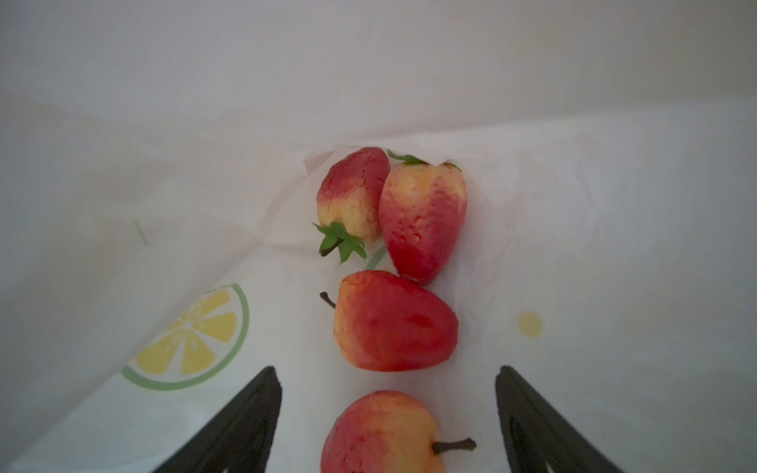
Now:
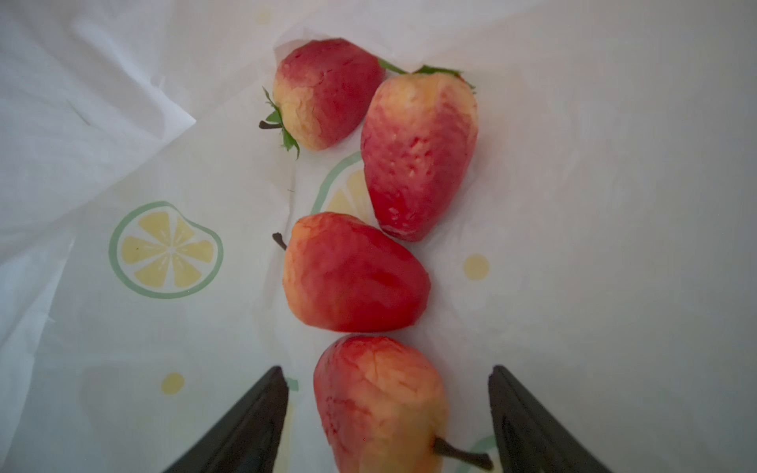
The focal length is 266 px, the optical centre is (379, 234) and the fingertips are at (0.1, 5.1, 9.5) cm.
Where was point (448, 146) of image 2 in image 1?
[442, 219]
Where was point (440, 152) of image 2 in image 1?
[437, 224]
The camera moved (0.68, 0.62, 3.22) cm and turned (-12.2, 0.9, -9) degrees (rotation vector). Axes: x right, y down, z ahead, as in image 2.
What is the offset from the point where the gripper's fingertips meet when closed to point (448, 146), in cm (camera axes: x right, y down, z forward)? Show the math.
Same point in image 1: (442, 219)
Lens distortion: small, but non-square pixels can throw off triangulation
Estimated depth ~ 11.6 cm
Right of the camera ~ 3.0 cm
Down from the camera ~ -3.6 cm
From the fingertips = (right, down, depth) - fingertips = (3.0, -3.6, 11.6) - (0.1, 5.1, 9.5) = (2.9, -8.7, 2.1) cm
Between the fingers? no
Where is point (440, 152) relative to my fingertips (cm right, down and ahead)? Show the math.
Same point in image 1: (437, 224)
Lens distortion: small, but non-square pixels can throw off triangulation
Estimated depth ~ 11.5 cm
Right of the camera ~ 2.7 cm
Down from the camera ~ -3.3 cm
From the fingertips = (right, down, depth) - fingertips = (2.7, -3.3, 11.5) - (0.1, 5.1, 9.5) = (2.6, -8.4, 2.0) cm
Between the fingers? no
